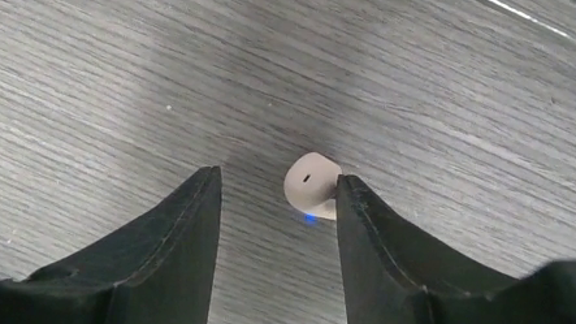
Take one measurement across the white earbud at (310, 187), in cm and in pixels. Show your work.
Physical size ≈ 1.9 cm
Edge pixels: (307, 214), (316, 152)
Size in pixels = √((316 − 307)² + (214 − 152)²) = 63 px
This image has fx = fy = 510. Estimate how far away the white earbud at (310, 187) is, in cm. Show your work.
Depth = focal length × physical size ÷ size in pixels = 510 × 1.9 ÷ 63 = 15.4 cm
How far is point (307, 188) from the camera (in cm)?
15.5
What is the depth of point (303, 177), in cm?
15.6
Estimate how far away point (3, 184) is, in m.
0.15
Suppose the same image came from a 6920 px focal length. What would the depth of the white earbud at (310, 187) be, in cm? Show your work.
Depth = focal length × physical size ÷ size in pixels = 6920 × 1.9 ÷ 63 = 208.7 cm
